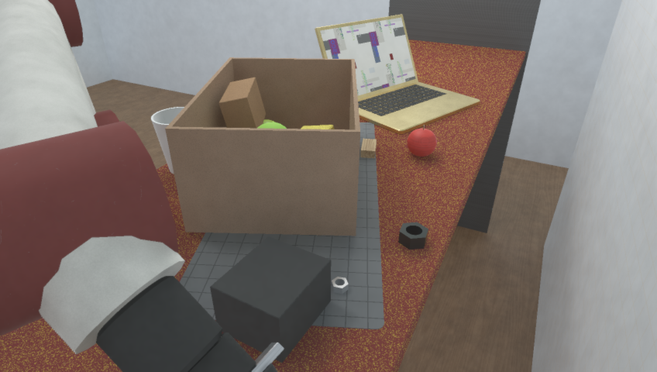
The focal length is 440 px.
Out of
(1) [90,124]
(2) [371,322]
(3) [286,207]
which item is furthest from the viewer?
(3) [286,207]

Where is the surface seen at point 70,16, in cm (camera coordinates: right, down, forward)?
(-33.1, -21.7, 55.9)

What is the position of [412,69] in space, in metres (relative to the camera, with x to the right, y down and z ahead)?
(0.249, -0.345, 1.291)

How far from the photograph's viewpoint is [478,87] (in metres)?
1.293

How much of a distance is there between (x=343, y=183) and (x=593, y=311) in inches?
23.82

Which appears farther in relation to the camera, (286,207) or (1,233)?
(286,207)

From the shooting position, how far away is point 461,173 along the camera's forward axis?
0.833m

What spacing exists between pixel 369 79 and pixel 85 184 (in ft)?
3.360

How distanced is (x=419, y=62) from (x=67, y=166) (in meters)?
1.448

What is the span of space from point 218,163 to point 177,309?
1.225 feet

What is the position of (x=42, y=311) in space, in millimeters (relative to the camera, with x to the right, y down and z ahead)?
(-156, 69, 238)

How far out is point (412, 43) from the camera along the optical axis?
1799 mm

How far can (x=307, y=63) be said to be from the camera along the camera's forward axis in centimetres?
90.4

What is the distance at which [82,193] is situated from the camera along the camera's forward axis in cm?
23.6

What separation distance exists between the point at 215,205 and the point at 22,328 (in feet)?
0.883

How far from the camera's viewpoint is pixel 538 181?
2.567 m

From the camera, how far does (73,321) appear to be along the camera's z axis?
0.230 m

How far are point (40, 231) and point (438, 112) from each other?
3.203ft

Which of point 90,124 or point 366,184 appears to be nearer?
point 90,124

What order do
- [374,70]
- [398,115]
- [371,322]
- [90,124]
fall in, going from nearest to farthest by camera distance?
[90,124] → [371,322] → [398,115] → [374,70]

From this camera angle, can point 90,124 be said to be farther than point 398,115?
No

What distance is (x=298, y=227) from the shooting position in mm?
656

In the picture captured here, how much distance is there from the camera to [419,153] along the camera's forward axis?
87.6 cm
